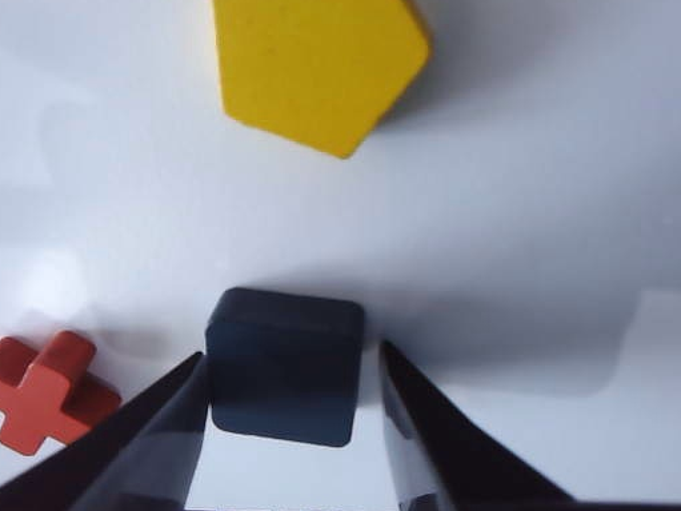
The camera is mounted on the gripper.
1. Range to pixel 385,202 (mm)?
118 mm.
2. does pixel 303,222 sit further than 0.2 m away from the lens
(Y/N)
N.
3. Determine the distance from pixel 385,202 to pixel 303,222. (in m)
I get 0.017 m.
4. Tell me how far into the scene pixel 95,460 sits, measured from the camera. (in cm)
It's about 7.8 cm away.
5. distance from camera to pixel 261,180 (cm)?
The camera is 11.8 cm from pixel 261,180.
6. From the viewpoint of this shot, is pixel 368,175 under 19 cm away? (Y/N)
Y.
